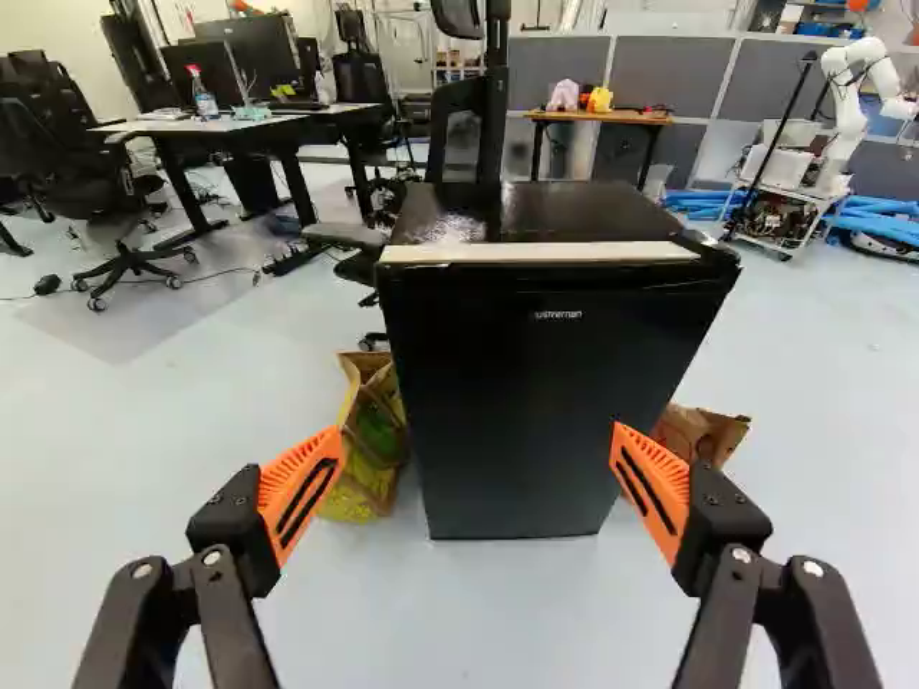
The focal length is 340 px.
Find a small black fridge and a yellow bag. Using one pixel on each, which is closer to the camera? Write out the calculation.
Small black fridge: at (550, 307), depth ≈ 44.9 cm
Yellow bag: at (371, 415), depth ≈ 100.3 cm
Compare the depths: 44.9 < 100.3
Closer to the camera: small black fridge
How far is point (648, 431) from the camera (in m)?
0.631
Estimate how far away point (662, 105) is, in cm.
256.5
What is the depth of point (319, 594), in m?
0.832
